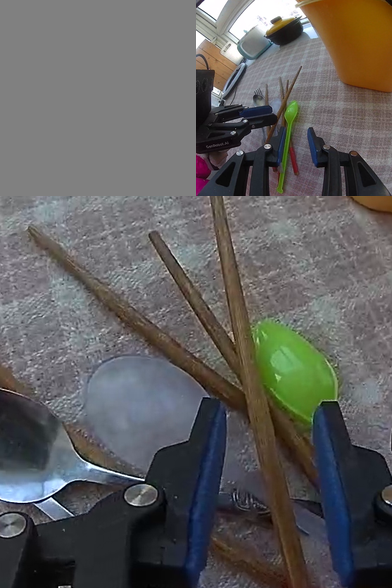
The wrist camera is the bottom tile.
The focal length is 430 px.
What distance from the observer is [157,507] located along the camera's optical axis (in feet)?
0.269

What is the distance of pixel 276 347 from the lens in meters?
0.150

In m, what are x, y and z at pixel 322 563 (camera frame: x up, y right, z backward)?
(-0.064, 0.043, -0.145)

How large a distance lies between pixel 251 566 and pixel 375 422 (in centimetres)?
7.4

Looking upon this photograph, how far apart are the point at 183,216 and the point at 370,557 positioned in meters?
0.148

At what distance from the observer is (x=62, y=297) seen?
0.506ft

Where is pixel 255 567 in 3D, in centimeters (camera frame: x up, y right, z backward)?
(-6.0, 1.8, -13.8)

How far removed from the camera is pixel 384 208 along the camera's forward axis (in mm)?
185

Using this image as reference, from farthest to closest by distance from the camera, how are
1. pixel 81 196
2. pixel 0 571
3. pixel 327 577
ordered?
pixel 81 196 > pixel 327 577 > pixel 0 571

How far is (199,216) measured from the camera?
17.2 centimetres

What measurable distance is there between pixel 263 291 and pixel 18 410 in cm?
10.3

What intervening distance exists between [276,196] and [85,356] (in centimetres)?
11.2

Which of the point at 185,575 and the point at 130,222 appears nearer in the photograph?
the point at 185,575

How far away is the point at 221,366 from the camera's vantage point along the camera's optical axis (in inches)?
6.19

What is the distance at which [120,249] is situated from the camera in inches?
6.40

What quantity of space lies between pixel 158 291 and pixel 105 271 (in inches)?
0.85

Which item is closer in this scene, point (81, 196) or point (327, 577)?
point (327, 577)

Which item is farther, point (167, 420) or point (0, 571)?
point (167, 420)

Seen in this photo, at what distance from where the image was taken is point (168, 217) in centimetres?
16.9

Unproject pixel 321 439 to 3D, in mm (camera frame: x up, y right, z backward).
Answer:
(-13, 31, -105)

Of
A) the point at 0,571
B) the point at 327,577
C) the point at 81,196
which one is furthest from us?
the point at 81,196

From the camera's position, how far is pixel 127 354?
154 mm
